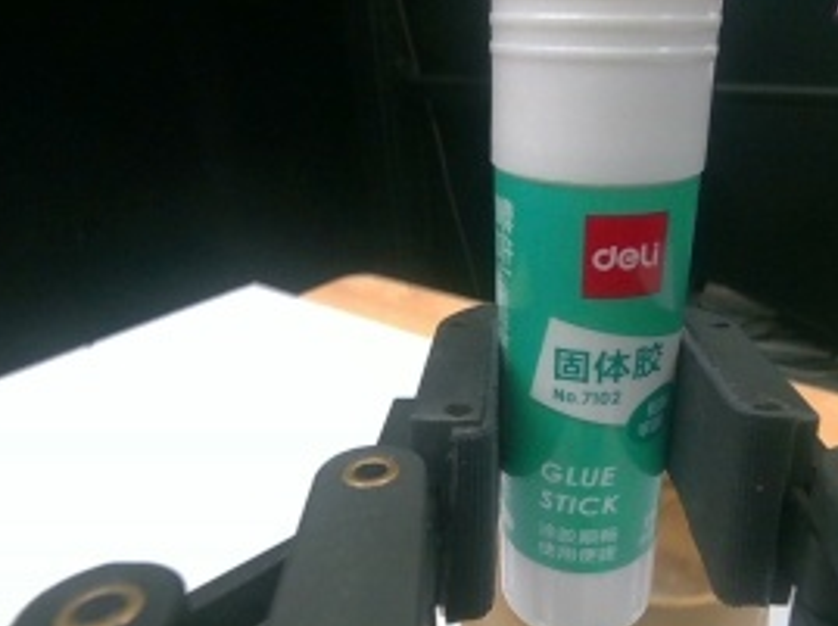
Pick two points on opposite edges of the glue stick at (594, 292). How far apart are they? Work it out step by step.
Actual span ≈ 2.3 cm
Edges: (499, 292), (683, 292)
Span in the image = 683 - 499 = 184 px
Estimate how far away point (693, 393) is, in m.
0.086
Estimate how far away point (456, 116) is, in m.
1.365
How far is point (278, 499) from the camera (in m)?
0.286
